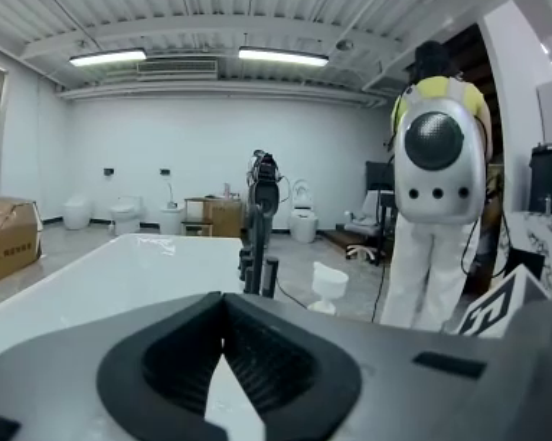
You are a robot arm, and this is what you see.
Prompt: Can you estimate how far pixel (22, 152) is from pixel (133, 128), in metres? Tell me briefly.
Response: 2.09 m

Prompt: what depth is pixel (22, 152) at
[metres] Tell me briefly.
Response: Close to 1.90 m.

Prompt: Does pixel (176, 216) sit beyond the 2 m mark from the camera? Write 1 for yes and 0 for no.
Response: 1

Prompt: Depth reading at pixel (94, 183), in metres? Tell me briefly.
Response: Somewhere near 3.25 m.

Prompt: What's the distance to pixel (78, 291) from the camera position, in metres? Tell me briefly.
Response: Pixel (78, 291) sits about 0.62 m away.

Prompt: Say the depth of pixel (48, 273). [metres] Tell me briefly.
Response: 1.41 m, roughly.

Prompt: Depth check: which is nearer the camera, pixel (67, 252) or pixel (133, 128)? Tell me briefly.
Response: Pixel (67, 252).

